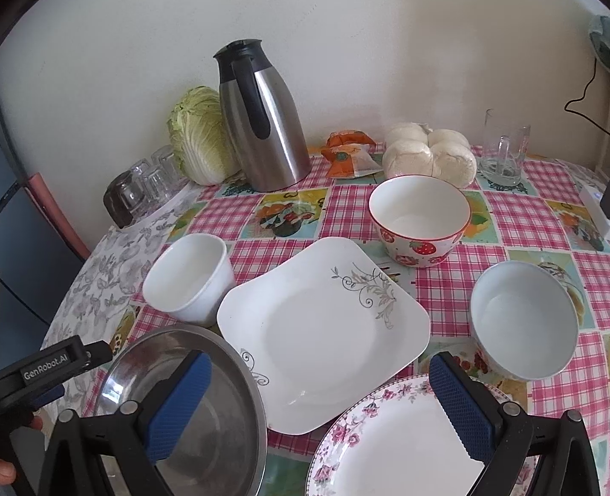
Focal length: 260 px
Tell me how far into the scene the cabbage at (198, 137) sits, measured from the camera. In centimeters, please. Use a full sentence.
The cabbage at (198, 137) appears at a camera distance of 43 centimeters.
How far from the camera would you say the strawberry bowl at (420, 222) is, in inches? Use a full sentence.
The range from the camera to the strawberry bowl at (420, 222) is 12 inches.
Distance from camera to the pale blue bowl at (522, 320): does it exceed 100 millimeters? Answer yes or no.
yes
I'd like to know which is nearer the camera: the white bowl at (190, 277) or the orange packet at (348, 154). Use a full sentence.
Of the orange packet at (348, 154) and the white bowl at (190, 277), the one nearer the lens is the white bowl.
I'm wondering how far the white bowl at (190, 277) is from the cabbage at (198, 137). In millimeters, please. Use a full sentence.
A string stretched from the cabbage at (198, 137) to the white bowl at (190, 277) would measure 269 millimeters.
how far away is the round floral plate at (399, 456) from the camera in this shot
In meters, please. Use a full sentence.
The distance between the lens and the round floral plate at (399, 456) is 0.14 meters.
